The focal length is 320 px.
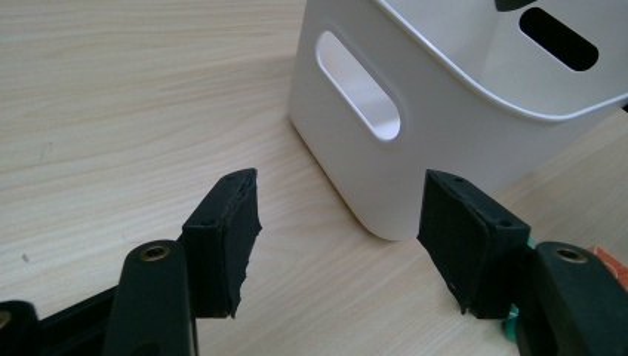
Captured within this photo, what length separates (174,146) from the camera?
0.255 metres

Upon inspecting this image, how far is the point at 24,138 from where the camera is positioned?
0.753ft

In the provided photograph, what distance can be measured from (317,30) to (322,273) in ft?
0.535

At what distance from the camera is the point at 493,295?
0.238 ft

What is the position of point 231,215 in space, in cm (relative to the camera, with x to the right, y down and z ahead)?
(-1.9, 0.9, 7.5)

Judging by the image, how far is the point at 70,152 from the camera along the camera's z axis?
23.2 centimetres

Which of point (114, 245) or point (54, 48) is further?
point (54, 48)

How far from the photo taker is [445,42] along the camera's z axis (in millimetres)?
361

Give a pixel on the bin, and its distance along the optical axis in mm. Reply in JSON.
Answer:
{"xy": [371, 184], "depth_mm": 212}

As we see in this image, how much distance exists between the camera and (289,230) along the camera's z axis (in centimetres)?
23.6

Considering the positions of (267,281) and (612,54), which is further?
(612,54)

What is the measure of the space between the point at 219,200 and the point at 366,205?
0.159 m

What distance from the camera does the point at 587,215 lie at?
0.327m

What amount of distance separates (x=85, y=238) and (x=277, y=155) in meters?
0.147

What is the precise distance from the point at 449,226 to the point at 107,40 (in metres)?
0.352

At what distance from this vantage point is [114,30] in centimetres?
31.5

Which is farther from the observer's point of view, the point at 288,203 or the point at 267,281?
the point at 288,203

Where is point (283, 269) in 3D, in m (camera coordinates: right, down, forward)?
(-0.020, 0.063, 0.219)
